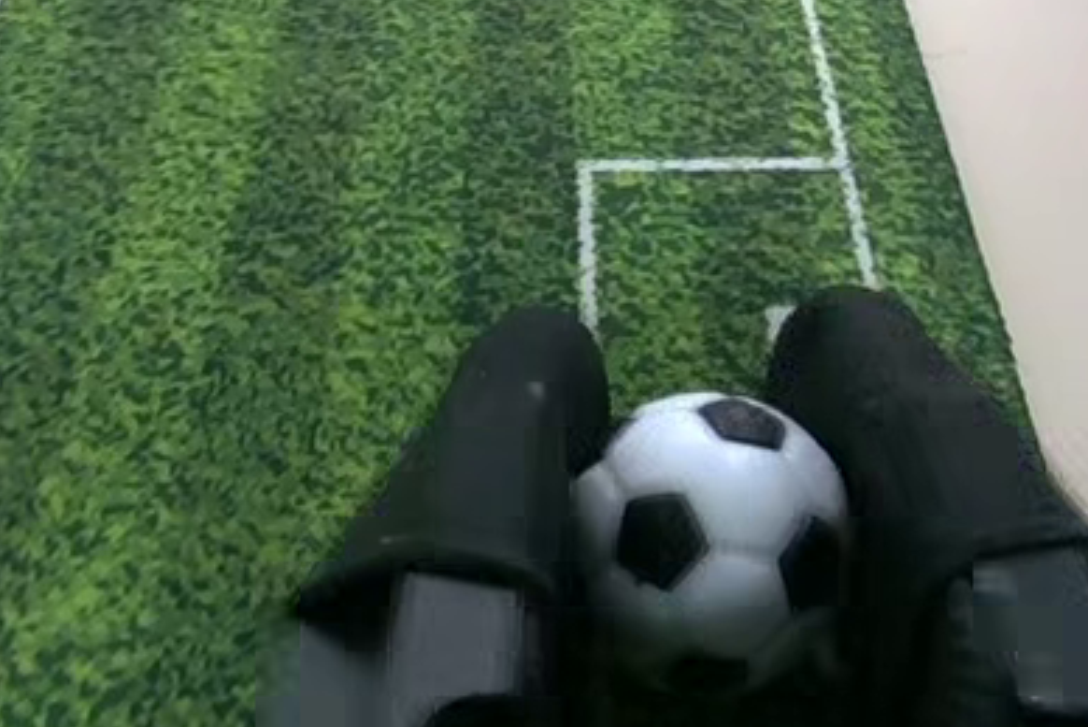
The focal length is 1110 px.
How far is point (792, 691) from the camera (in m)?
0.086
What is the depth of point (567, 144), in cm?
12.2
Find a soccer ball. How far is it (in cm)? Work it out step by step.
Position in the image: (710, 537)
Opposite edges: (693, 658), (726, 394)
Apparent size = sqrt((726 - 693)^2 + (658 - 394)^2) = 266 px
True size ≈ 1.9 cm
Distance = focal length * true size / apparent size = 1110 * 1.9 / 266 = 7.9 cm
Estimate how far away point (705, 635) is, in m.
0.073
